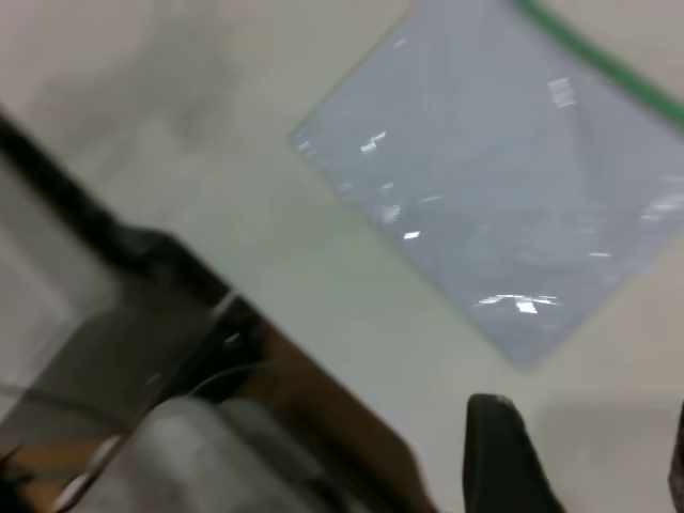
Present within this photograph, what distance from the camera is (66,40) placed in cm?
75.3

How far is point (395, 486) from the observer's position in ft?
4.26

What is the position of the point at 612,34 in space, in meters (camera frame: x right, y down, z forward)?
(0.236, -0.195, 0.561)

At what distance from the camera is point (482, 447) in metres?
0.10

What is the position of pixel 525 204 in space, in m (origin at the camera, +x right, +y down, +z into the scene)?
(0.162, -0.049, 0.559)

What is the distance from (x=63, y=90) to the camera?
2.425 feet

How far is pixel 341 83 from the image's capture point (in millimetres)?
636

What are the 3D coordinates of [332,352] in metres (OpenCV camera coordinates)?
(-0.003, 0.082, 0.589)

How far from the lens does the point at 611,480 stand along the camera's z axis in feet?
1.66

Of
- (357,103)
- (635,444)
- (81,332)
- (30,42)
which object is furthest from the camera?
(81,332)

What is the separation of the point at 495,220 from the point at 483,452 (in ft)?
1.58

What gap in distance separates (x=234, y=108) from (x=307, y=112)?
80 mm

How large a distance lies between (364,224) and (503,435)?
19.70 inches

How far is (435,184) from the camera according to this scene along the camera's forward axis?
0.59 m

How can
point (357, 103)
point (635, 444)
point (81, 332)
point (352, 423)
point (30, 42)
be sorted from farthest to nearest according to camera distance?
point (352, 423) > point (81, 332) > point (30, 42) > point (357, 103) > point (635, 444)

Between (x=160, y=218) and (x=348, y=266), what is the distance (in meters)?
0.21

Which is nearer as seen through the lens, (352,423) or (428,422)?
(428,422)

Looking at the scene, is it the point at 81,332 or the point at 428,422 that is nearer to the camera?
the point at 428,422

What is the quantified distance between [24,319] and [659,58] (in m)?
1.01

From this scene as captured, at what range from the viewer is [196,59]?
2.274 ft

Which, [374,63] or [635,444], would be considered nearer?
[635,444]

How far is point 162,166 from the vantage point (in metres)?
0.68

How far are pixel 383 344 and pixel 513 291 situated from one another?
4.78 inches
